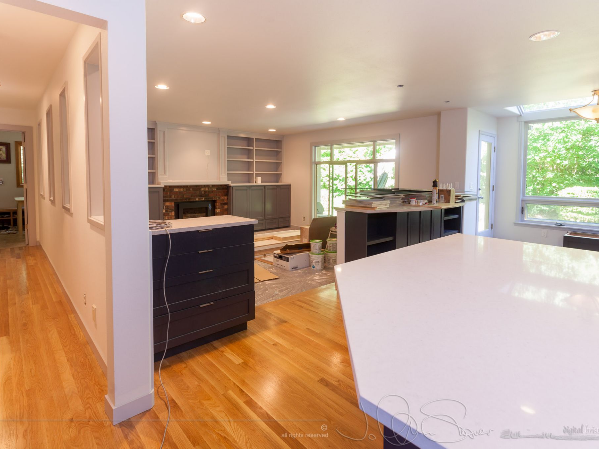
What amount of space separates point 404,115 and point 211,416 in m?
5.87

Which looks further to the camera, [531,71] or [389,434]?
[531,71]

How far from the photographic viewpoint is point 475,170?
606 cm

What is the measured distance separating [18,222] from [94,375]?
24.0ft

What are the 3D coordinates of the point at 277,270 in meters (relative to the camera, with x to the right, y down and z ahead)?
(-0.30, 0.64, 4.98)

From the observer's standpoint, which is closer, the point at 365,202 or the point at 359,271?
the point at 359,271

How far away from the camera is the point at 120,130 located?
70.2 inches

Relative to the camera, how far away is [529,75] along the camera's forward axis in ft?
13.0

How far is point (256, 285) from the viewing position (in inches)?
169

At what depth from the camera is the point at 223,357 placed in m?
2.56

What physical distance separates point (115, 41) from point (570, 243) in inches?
248

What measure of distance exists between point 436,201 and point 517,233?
2.62m

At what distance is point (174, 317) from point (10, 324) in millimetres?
1704

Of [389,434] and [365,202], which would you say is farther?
[365,202]

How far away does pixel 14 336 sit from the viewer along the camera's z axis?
9.37 ft

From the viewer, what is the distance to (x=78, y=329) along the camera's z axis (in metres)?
2.98

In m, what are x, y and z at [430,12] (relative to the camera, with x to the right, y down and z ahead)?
(0.90, -1.46, 2.50)

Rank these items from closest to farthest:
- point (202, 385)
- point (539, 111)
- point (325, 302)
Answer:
point (202, 385), point (325, 302), point (539, 111)

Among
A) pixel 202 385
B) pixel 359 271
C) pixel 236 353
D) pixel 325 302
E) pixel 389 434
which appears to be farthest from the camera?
pixel 325 302

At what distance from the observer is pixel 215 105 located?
5669 millimetres

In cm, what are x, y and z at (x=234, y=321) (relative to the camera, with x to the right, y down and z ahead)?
(-51, 77, 287)

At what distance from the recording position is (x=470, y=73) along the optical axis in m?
3.89

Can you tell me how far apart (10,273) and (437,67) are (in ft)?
18.5
